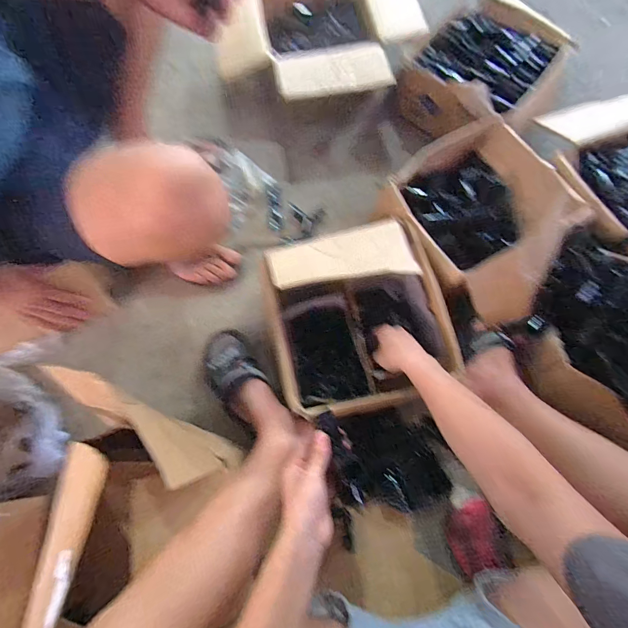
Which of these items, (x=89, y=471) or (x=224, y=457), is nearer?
(x=89, y=471)

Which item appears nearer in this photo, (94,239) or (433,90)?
(94,239)

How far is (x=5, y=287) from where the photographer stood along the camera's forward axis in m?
0.634

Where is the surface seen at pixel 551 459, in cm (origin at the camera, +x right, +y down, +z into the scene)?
(37.4, 22.9, 54.6)

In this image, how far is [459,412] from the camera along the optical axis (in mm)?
464

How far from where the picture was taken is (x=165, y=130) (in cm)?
95.7

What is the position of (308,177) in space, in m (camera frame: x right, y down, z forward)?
(-0.013, -0.351, 0.892)

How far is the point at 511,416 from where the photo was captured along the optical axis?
0.584 m

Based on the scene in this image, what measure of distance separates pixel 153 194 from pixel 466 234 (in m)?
0.616

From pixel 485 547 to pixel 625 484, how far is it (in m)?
0.239

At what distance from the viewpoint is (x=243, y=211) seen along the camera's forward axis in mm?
860

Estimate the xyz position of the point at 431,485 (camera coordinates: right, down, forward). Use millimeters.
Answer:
(213, 312, 630)

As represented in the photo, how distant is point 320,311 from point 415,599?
0.510 metres

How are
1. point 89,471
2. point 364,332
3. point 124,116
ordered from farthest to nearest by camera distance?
point 124,116, point 364,332, point 89,471

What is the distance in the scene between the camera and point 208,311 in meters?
0.764

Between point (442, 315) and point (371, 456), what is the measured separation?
0.293 metres

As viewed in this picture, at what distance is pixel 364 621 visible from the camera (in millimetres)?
503

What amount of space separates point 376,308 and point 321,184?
35.8 centimetres

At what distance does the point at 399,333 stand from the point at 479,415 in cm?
19.7

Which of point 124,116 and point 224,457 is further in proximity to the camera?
point 124,116

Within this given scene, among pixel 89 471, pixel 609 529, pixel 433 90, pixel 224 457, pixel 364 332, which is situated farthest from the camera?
pixel 433 90

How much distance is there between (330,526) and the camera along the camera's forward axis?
1.445 feet

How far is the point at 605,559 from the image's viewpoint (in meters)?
0.292
